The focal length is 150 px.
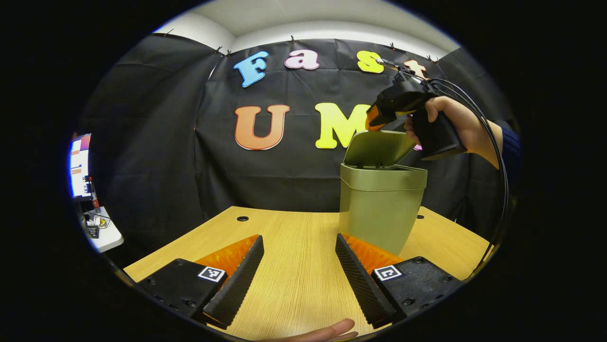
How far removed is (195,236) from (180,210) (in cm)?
39.4

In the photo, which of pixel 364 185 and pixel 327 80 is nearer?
pixel 364 185

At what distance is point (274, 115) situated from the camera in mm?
707

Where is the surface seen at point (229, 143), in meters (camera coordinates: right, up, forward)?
(-0.374, 0.191, 0.710)

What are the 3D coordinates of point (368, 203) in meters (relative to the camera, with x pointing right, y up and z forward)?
(0.125, -0.058, 0.259)

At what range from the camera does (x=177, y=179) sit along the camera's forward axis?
59.5cm

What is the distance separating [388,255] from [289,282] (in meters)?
0.27

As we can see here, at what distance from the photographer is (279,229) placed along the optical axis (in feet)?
1.62

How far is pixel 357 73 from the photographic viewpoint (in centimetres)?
67.4

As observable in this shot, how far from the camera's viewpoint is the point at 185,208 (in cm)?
64.2

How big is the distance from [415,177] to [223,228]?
587 millimetres

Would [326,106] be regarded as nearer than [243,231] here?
No

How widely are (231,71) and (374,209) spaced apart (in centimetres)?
110.8

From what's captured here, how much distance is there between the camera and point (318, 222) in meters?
0.55

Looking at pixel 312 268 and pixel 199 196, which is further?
pixel 199 196

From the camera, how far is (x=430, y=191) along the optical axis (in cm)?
66.7

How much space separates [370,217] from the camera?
26.4 cm
